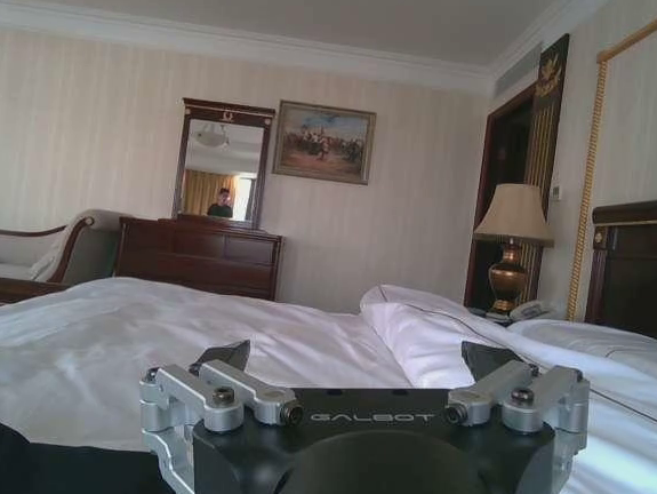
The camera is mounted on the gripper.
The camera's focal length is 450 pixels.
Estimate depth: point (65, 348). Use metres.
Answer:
approximately 0.850 metres
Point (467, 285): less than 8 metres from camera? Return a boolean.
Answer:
true
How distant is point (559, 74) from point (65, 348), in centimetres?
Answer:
approximately 282.1 centimetres
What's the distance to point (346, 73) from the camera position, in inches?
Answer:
approximately 147.0 inches
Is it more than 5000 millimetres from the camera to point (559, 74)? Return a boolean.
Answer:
false
